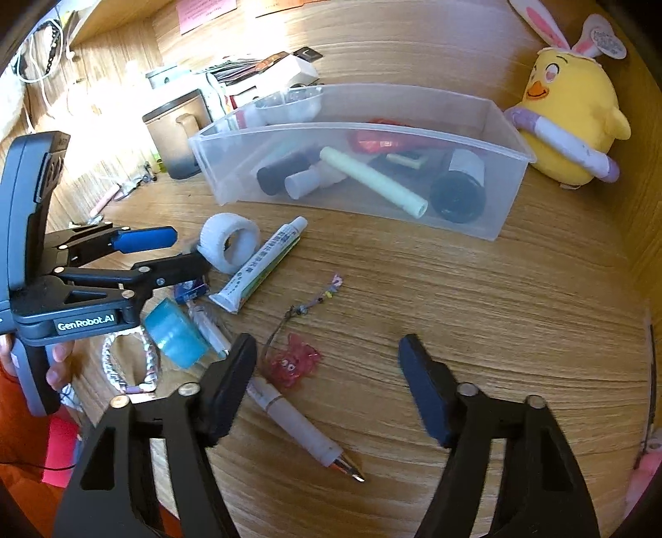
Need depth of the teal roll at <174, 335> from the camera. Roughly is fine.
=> 4 inches
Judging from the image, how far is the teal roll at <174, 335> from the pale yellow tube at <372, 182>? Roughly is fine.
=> 6 inches
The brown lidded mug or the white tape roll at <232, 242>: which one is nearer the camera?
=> the white tape roll
